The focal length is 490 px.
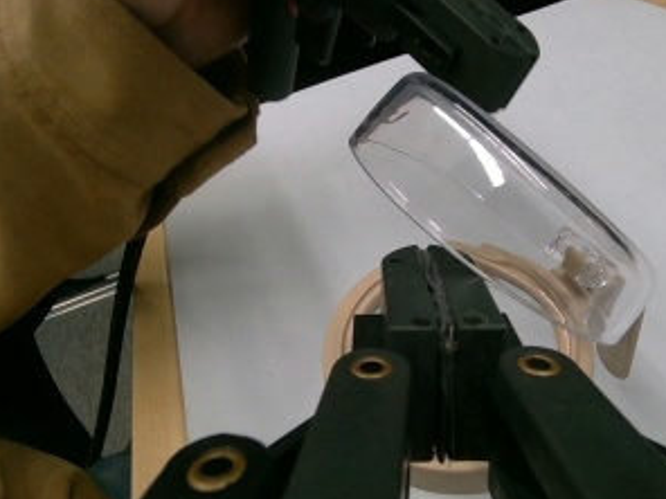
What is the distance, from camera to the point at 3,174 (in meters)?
0.232

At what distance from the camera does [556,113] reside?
0.365 meters

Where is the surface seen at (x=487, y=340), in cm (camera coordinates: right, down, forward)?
(2.4, 1.4, 7.4)

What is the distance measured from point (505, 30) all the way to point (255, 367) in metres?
0.204

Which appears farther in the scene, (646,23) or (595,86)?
(646,23)

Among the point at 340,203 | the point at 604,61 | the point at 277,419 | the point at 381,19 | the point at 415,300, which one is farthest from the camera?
the point at 604,61

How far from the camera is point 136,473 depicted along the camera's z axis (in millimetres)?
246

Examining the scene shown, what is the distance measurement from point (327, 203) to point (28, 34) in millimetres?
193

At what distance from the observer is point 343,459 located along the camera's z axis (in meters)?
0.053

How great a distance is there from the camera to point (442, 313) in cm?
8.2

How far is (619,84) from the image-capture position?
37.4 cm

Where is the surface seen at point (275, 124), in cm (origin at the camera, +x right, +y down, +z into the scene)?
(-5.0, -11.3, 44.9)

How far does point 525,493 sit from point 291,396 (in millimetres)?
200

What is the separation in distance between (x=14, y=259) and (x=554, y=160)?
32.5 cm

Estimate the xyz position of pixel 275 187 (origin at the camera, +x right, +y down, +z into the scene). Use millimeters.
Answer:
(-43, -47, 382)

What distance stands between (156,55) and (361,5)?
10.5 centimetres

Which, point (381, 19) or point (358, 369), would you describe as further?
point (381, 19)

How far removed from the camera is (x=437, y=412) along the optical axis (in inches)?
3.03

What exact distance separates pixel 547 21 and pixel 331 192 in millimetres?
317

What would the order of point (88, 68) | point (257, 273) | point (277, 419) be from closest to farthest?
point (88, 68) → point (277, 419) → point (257, 273)

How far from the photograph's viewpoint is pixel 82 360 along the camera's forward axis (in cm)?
119.0

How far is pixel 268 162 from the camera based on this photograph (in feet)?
1.336

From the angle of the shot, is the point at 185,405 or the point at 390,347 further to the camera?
the point at 185,405
